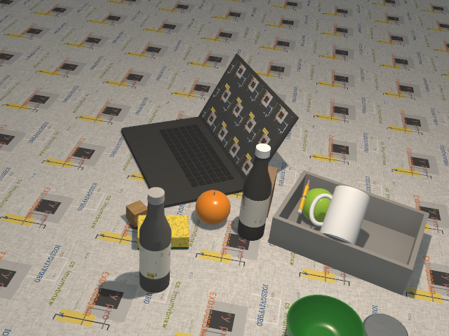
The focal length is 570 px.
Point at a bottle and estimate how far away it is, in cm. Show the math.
Position in the image: (155, 245)
Edges: (139, 240), (170, 240)
Size in the image = 170 − 139 = 31 px
Actual size ≈ 5.8 cm
Depth = focal length × actual size / size in the image = 570 × 5.8 / 31 = 106.6 cm
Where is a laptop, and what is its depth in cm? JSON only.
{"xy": [212, 138], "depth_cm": 154.8}
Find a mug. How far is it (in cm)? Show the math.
Position in the image: (342, 213)
Edges: (329, 234), (345, 186)
Size in the image = √((345 − 329)² + (234 − 186)²) = 51 px
Actual size ≈ 11.1 cm
Depth = focal length × actual size / size in the image = 570 × 11.1 / 51 = 124.1 cm
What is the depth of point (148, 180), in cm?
137.4
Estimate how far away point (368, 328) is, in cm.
104.1
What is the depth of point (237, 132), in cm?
147.4
